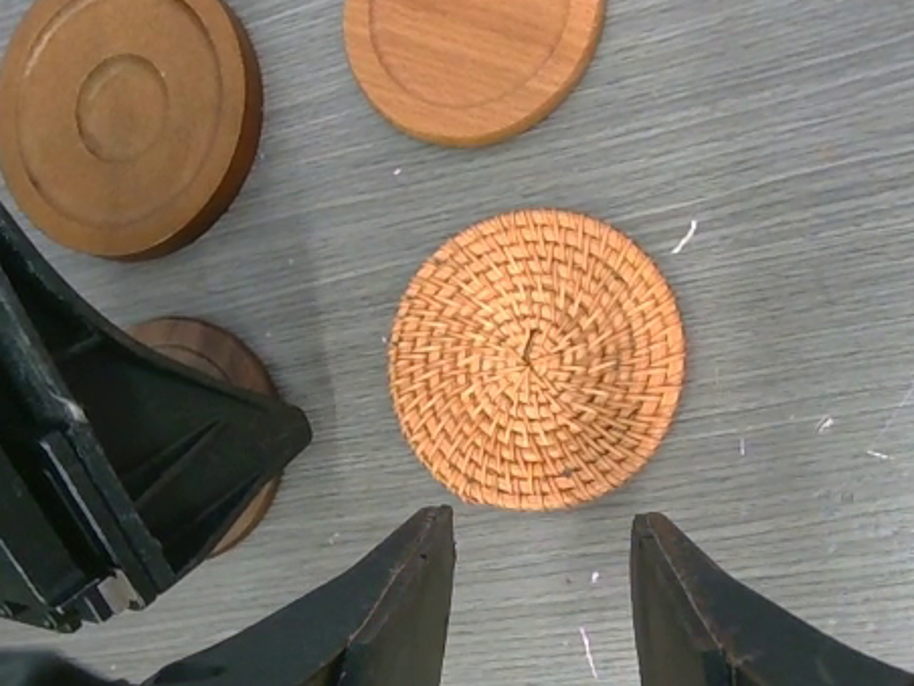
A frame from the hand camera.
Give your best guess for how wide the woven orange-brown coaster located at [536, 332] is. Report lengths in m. 0.099 meters
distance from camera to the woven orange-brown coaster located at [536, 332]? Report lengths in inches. 10.1 inches
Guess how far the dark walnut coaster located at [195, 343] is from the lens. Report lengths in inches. 11.2 inches
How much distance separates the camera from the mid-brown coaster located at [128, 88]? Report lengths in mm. 290 millimeters
